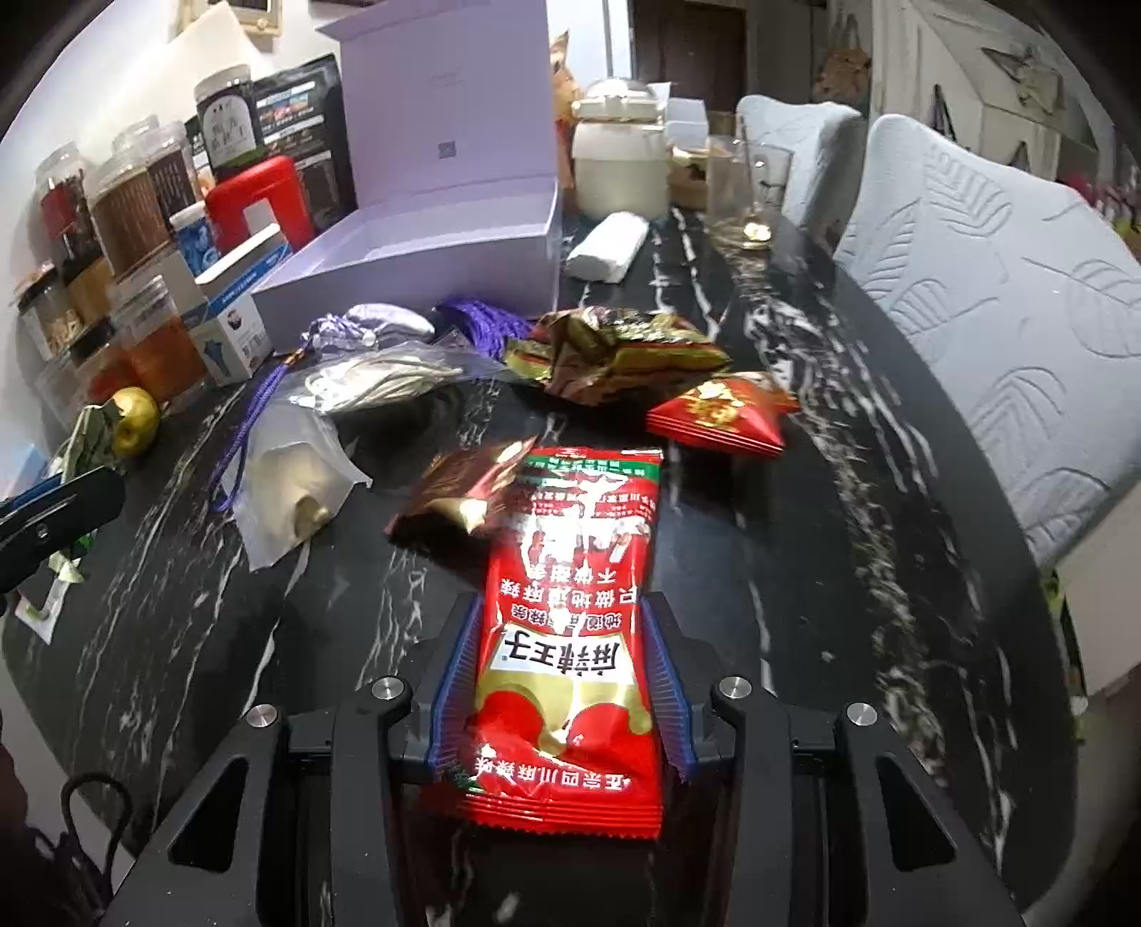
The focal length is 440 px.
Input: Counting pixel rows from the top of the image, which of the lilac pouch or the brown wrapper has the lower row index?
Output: the lilac pouch
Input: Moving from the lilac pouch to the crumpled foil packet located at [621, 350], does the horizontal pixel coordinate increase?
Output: yes
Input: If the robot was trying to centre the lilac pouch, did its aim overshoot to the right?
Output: yes
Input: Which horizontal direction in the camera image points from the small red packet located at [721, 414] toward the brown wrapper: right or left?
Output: left
